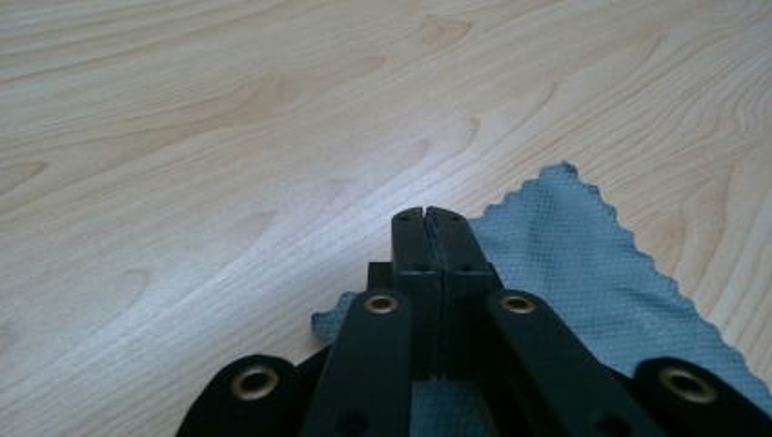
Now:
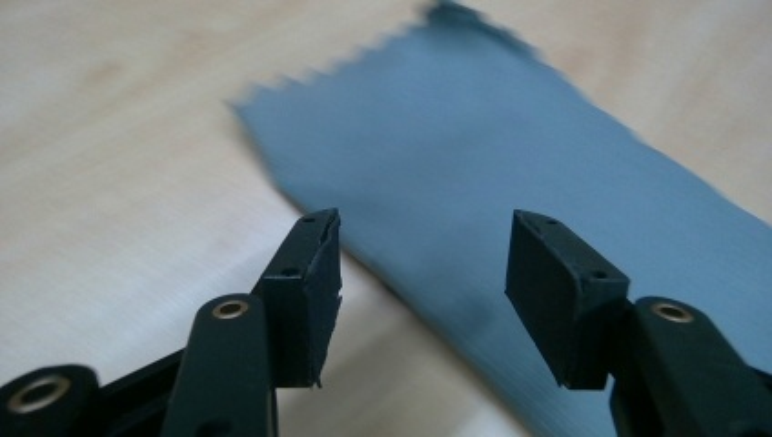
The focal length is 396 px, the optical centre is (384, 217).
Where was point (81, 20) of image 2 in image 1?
[250, 171]
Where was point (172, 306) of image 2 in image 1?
out of view
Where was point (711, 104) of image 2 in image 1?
out of view
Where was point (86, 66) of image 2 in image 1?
[260, 226]
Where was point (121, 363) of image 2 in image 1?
out of view
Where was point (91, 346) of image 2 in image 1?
out of view
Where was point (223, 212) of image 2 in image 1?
hidden
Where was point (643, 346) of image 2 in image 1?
on the gripper
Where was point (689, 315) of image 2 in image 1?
on the gripper
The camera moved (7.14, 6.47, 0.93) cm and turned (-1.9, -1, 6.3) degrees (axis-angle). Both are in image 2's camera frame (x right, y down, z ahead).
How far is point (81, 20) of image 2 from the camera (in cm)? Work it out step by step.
Match in image 1: (250, 171)
Lens distortion: small
Corrected for the turn = (250, 171) rotated by (1.9, 1, -6.3) degrees = (252, 173)
Disparity in x = 252 - 81 = 171 px
Pixels from centre = 252 - 384 = -132 px
Depth = (focal length * move right - pixels from centre * move ahead) / disparity = (396 * 7.14 - (-132) * 0.93) / 171 = (2827.44 - (-122.76)) / 171 = 2950.2 / 171 = 17.3 cm
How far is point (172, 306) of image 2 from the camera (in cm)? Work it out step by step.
Match in image 1: out of view, so can't triangulate
Depth by eye ≈ 12.1 cm
